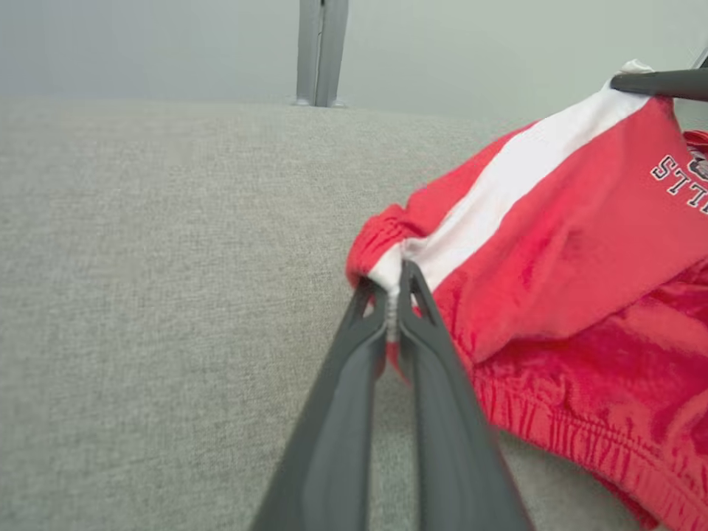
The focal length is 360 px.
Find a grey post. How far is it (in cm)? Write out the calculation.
Location: (321, 52)
Endpoints: (298, 51), (342, 53)
Size in pixels = sqrt((342 - 298)**2 + (53 - 51)**2) = 44 px
Physical size ~ 7.4 cm
Distance = focal length * physical size / size in pixels = 360 * 7.4 / 44 = 60.5 cm
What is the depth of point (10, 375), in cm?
12.6
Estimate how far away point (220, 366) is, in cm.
14.4
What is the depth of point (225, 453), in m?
0.125
